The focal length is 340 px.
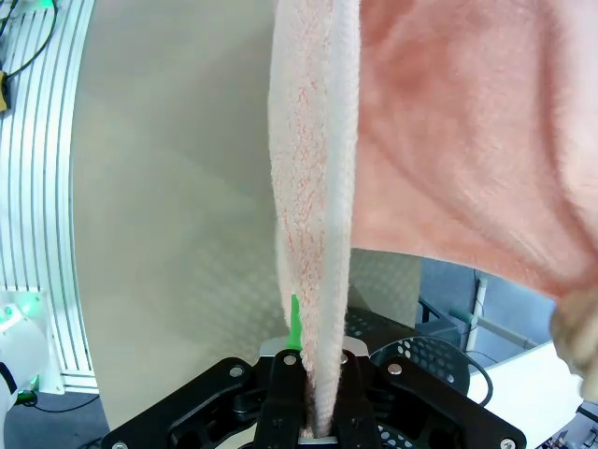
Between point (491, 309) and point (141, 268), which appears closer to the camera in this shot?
point (141, 268)

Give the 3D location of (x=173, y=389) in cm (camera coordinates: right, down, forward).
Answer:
(-21.5, 26.8, 50.3)

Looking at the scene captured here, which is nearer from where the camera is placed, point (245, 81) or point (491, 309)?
point (245, 81)

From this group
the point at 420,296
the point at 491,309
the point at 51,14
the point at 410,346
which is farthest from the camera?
the point at 491,309

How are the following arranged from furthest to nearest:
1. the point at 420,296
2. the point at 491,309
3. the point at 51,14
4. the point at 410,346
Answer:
the point at 491,309, the point at 420,296, the point at 51,14, the point at 410,346

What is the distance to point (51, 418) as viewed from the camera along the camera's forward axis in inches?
48.51

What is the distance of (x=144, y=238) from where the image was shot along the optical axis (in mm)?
462

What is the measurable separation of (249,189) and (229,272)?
0.426 feet

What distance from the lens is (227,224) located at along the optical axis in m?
0.496

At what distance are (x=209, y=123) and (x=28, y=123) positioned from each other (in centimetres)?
40.5

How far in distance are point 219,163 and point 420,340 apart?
1.211 feet

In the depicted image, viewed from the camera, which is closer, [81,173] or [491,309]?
[81,173]

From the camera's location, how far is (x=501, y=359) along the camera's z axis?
1.912 metres

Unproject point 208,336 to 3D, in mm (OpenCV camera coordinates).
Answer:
(-146, 168, 510)

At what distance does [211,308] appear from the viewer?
0.505 m

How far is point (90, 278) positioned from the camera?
44.3 centimetres

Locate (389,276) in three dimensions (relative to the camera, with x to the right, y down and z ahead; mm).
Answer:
(160, 82, 593)

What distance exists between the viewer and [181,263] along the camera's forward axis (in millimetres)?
483

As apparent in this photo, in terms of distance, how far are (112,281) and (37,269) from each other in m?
0.251

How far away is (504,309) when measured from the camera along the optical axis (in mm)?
1972

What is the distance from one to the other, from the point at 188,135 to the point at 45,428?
74.05 inches

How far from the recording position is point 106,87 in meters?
0.412

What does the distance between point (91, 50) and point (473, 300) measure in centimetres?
216.3
